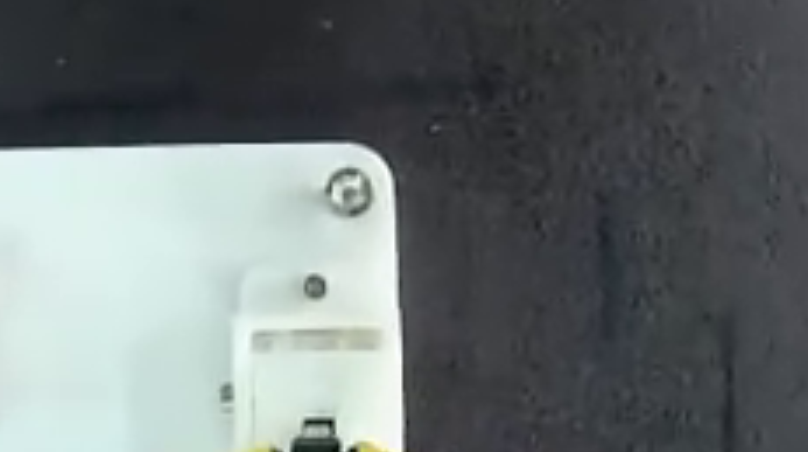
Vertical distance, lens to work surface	15.5 cm
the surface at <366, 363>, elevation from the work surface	2.8 cm
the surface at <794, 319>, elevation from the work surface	0.0 cm
